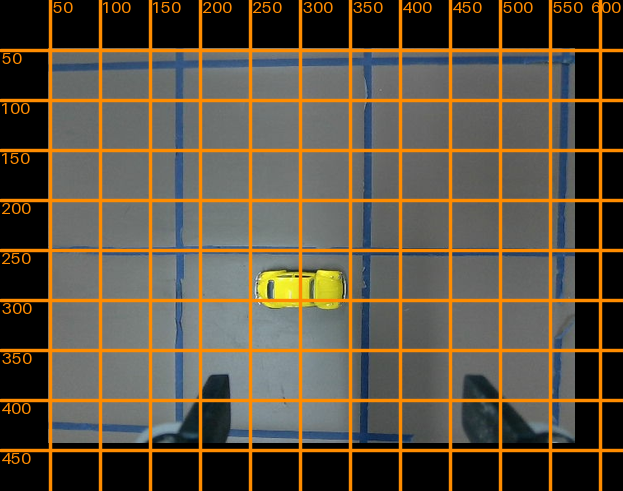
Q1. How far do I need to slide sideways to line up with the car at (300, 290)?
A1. 0.028m left

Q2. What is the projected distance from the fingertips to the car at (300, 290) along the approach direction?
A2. 0.295m

